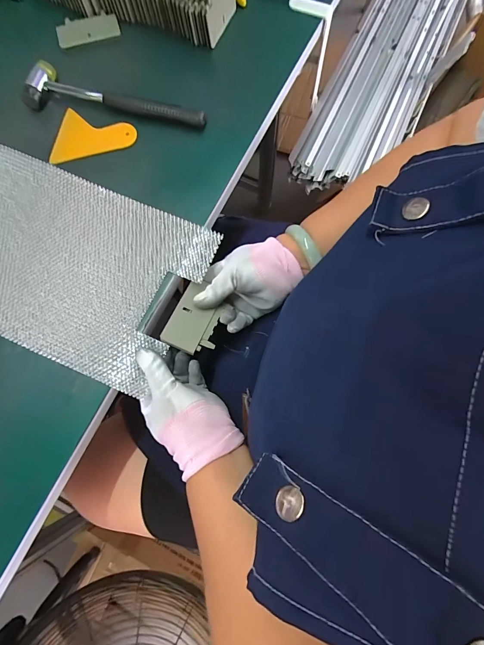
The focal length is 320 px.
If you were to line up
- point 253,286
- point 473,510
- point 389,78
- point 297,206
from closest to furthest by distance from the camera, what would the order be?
point 473,510
point 253,286
point 389,78
point 297,206

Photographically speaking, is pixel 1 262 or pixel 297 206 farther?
pixel 297 206

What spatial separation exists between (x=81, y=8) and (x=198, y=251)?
0.410 meters

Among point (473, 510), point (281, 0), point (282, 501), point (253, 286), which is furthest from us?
point (281, 0)

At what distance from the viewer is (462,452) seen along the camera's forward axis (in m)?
0.126

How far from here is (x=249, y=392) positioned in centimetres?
33.5

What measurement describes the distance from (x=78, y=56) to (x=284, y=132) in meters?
0.966

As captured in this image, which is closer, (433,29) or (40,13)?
(40,13)

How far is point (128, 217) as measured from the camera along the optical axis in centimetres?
37.9

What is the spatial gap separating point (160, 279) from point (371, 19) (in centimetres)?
71.0

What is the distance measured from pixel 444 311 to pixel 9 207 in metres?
0.453

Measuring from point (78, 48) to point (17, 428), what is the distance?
0.521 m

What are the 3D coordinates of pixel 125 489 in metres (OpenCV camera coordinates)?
(-0.148, 0.212, 0.412)

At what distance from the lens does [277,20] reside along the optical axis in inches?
18.58

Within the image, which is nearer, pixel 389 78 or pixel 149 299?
pixel 149 299

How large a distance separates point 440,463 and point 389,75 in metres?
0.745

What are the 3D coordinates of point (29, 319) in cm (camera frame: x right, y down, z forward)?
(-22.8, -0.3, 34.8)

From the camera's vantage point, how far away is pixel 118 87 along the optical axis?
52.1 cm

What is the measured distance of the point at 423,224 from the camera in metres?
0.181

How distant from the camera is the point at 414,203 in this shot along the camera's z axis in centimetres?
18.7

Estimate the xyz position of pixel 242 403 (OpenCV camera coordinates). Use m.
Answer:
(0.000, 0.085, 0.338)

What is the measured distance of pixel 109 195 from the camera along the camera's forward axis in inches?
15.04

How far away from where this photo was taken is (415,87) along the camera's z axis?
2.078 ft
